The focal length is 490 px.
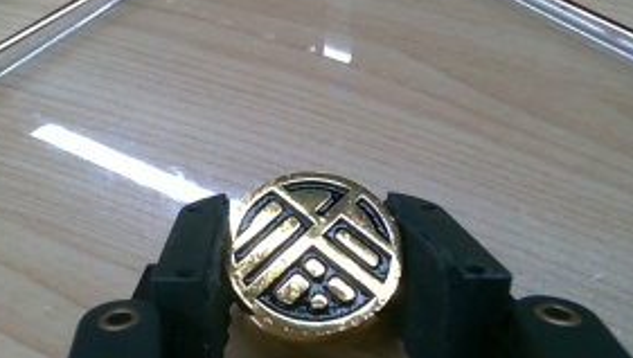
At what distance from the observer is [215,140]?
0.138 metres

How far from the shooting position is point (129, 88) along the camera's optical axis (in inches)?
5.81

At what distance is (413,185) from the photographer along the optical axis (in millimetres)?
133

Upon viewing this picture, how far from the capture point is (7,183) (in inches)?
5.02

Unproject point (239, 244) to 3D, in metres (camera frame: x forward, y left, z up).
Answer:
(0.087, 0.014, -0.012)

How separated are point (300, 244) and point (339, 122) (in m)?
0.063

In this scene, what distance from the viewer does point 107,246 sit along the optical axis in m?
0.119

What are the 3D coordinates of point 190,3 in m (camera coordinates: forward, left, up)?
(0.170, 0.044, 0.061)

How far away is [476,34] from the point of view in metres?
0.164

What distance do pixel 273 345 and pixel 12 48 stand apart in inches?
5.22

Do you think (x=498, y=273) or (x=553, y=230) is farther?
(x=553, y=230)

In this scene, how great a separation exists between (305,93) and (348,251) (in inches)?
2.88

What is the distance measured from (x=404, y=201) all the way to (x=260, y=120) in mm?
61

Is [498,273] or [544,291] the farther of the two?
[544,291]

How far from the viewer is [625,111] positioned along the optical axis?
0.148 meters

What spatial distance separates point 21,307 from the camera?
0.109 meters

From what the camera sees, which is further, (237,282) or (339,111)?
(339,111)
